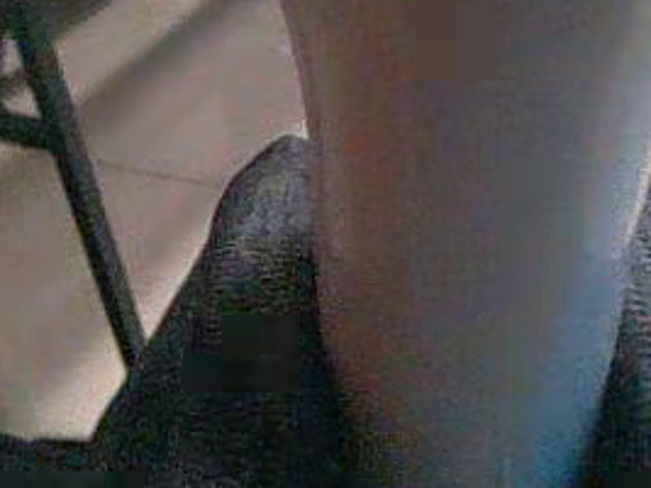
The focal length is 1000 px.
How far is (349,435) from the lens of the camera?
0.066 m

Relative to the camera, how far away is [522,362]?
6.1 centimetres

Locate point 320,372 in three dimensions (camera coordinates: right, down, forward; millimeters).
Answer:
(0, 8, 67)

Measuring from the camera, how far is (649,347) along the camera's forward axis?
0.069m

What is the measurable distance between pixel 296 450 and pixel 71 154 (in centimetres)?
78.4

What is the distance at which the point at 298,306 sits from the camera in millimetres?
69

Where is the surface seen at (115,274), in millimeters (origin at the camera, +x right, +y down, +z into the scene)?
(-188, 26, 914)

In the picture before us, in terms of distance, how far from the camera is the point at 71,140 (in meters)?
0.810

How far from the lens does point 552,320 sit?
2.35 inches

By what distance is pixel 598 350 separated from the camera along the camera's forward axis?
0.210ft

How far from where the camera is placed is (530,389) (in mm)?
62

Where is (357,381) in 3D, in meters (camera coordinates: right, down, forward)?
(0.002, 0.009, 0.065)

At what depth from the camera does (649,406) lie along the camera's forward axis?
0.067 m
